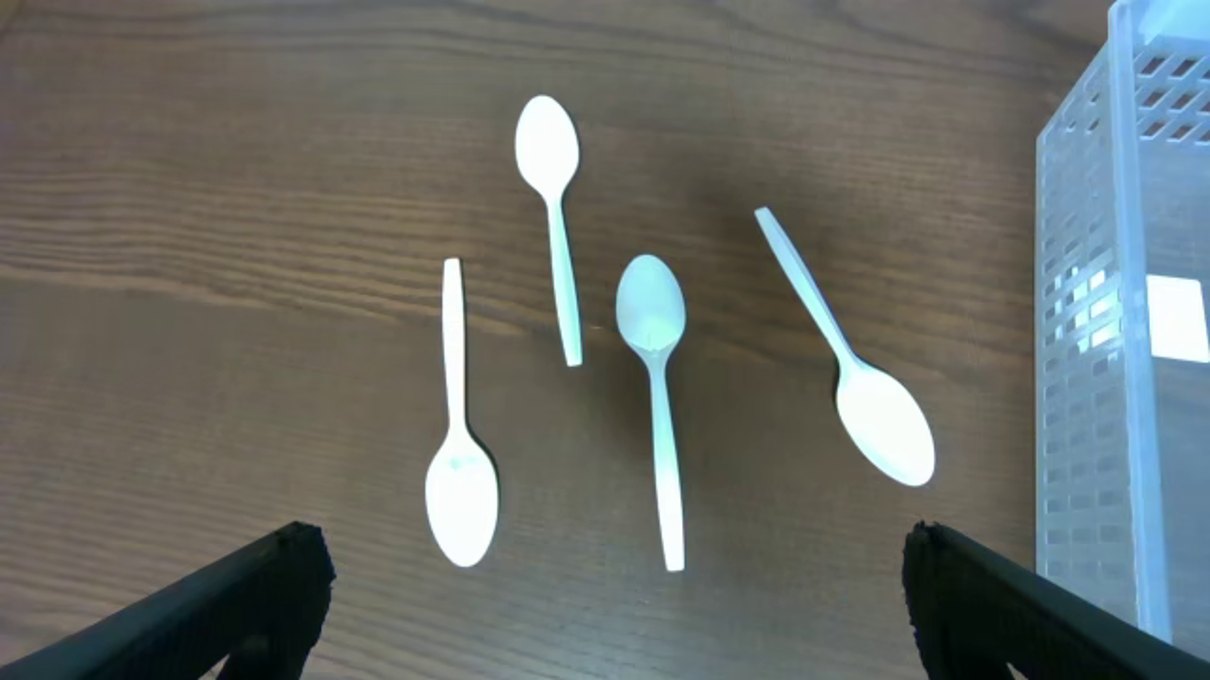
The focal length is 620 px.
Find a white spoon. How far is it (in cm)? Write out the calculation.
Location: (460, 482)
Edges: (462, 284), (462, 565)
Size in pixels = 565 - 284 = 281 px
Physical size ≈ 15.4 cm
Depth = focal length · physical size / size in pixels = 620 · 15.4 / 281 = 34.0 cm
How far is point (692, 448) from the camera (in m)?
0.313
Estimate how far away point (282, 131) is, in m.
0.407
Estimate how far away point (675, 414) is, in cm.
32.0
